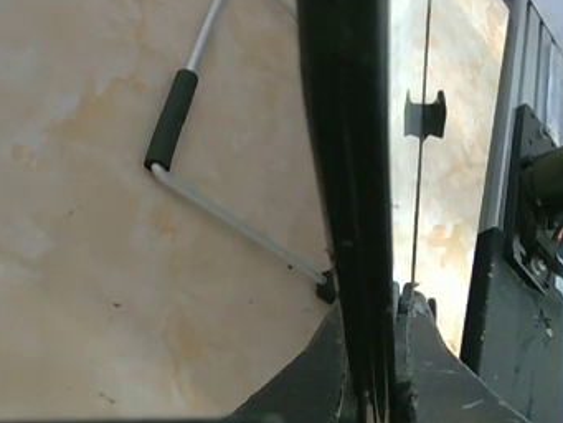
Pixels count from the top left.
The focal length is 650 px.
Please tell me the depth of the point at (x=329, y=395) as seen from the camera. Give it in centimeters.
8.6 cm.
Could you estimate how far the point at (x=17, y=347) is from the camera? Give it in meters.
0.214 m.
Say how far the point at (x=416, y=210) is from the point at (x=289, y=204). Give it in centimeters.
12.0 cm.
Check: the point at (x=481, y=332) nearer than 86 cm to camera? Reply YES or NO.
YES.
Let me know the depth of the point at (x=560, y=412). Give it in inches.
17.9 in.
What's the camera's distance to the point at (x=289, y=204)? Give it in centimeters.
32.7 cm.
